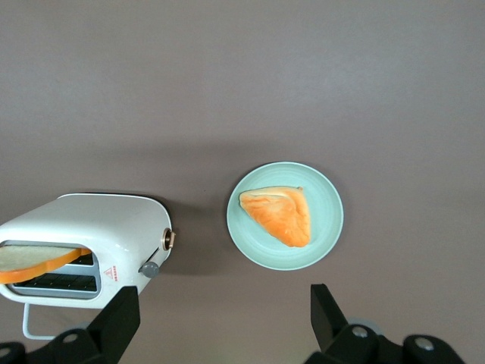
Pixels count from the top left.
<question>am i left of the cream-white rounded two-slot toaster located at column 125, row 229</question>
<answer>no</answer>
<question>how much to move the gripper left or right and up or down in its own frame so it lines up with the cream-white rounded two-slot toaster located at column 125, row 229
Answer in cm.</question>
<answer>left 16 cm / down 5 cm</answer>
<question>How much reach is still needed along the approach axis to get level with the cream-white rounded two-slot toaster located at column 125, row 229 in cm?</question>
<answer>approximately 25 cm</answer>
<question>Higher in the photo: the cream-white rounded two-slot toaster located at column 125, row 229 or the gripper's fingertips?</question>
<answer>the cream-white rounded two-slot toaster located at column 125, row 229</answer>
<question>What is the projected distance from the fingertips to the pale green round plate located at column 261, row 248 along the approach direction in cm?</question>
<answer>approximately 37 cm</answer>
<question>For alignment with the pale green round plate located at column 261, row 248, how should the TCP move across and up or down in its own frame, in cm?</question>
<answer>right 4 cm / down 12 cm</answer>
